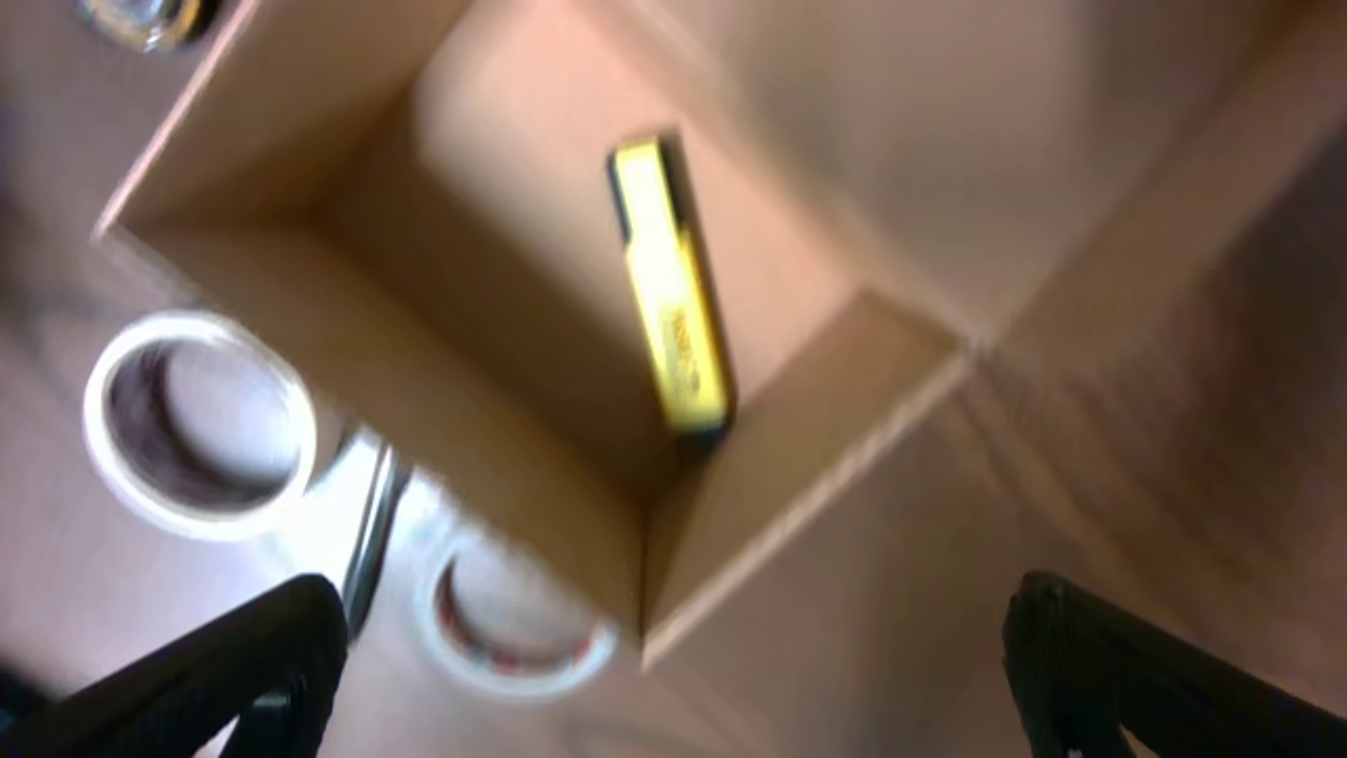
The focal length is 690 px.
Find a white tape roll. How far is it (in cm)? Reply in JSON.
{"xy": [190, 382], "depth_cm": 28.8}
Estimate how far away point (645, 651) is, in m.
0.204
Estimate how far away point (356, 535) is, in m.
0.310
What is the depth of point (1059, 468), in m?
0.299
